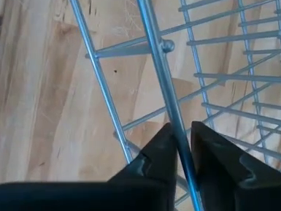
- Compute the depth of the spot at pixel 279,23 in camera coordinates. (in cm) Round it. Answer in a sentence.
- Looking through the camera, the spot at pixel 279,23 is about 34 centimetres away.
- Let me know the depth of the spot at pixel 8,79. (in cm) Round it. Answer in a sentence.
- Along the camera's viewing axis, the spot at pixel 8,79 is 20 centimetres out.
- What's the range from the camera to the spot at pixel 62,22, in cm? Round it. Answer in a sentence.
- The range from the camera to the spot at pixel 62,22 is 21 centimetres.
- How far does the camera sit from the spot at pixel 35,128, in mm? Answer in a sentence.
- Measured from the camera, the spot at pixel 35,128 is 210 millimetres away.
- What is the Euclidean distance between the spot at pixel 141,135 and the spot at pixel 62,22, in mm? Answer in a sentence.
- The direct distance between the spot at pixel 141,135 and the spot at pixel 62,22 works out to 136 millimetres.
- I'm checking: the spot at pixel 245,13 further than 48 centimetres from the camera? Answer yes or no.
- No.
